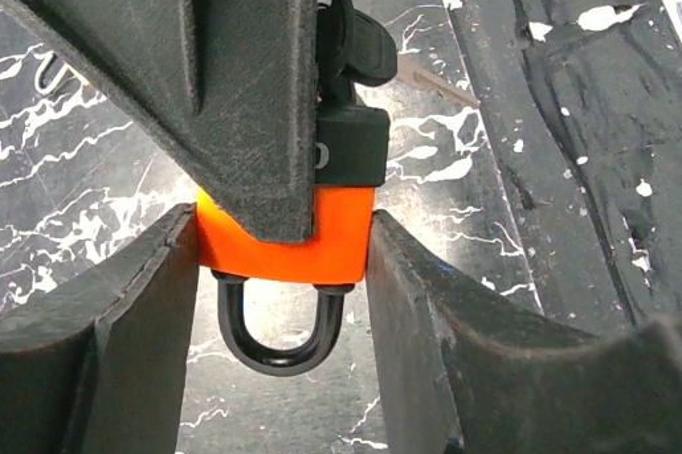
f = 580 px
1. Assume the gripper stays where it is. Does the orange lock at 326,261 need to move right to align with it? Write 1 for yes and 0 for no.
0
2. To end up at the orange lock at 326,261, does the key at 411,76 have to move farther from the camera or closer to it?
closer
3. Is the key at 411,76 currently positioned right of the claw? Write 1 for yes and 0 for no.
1
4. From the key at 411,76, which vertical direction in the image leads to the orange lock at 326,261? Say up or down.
down
